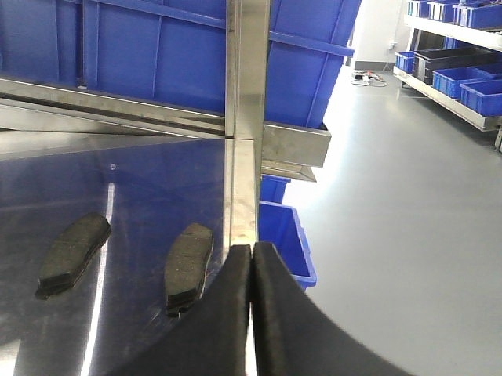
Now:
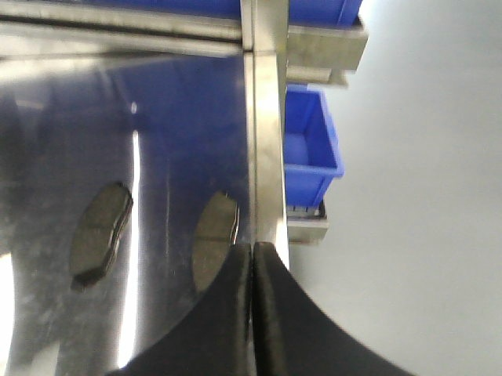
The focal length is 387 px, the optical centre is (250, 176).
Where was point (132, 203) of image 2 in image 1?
[110, 229]
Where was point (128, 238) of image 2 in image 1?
[101, 258]
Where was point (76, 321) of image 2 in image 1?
[35, 323]
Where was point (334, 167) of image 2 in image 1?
[307, 276]
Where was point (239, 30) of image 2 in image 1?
[223, 122]
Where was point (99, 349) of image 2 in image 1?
[55, 348]
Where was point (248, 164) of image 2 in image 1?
[224, 209]
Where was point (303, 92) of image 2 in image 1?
[278, 206]
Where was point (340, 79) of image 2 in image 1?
[309, 174]
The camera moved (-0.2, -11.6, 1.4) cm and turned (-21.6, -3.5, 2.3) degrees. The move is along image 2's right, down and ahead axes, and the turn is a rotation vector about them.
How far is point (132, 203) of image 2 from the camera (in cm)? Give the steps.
In image 1: (110, 229)
Lens distortion: small
Corrected for the turn = (110, 229) rotated by (21.6, 3.5, -2.3) degrees = (134, 87)
Parallax in y = 87 - 203 = -116 px
Pixels from centre = 87 - 176 = -89 px
Depth = (focal length · move down - pixels from centre · move ahead) / parallax = (387 · (-11.6) - (-89) · 1.4) / (-116) = (-4489.2 - (-124.6)) / (-116) = -4364.6 / (-116) = 37.6 cm
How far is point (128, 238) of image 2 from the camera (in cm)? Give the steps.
In image 1: (101, 258)
Lens distortion: small
Corrected for the turn = (101, 258) rotated by (21.6, 3.5, -2.3) degrees = (129, 115)
Parallax in y = 115 - 238 = -123 px
Pixels from centre = 115 - 176 = -61 px
Depth = (focal length · move down - pixels from centre · move ahead) / parallax = (387 · (-11.6) - (-61) · 1.4) / (-123) = (-4489.2 - (-85.4)) / (-123) = -4403.8 / (-123) = 35.8 cm
